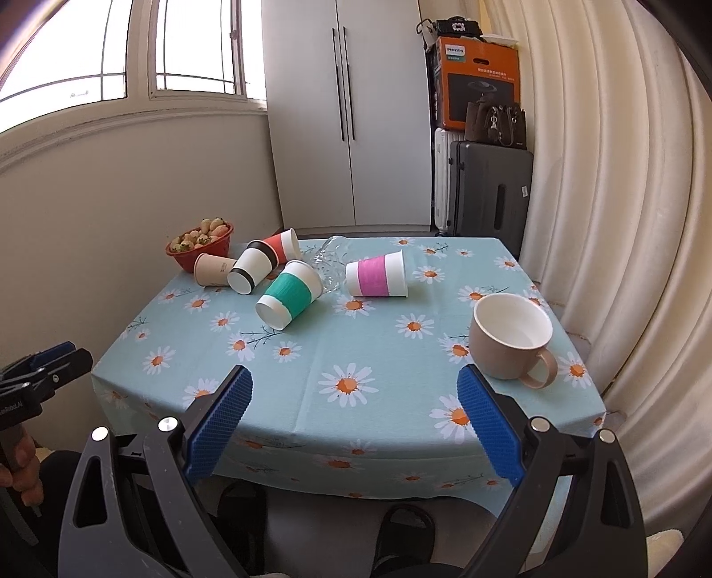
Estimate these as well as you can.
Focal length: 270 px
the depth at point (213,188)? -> Around 1073 mm
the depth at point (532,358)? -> Around 236 mm
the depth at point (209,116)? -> Around 920 mm
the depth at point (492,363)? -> Around 262 mm
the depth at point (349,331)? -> Around 382 mm
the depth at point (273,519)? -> Around 455 mm
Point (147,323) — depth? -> Around 428 mm
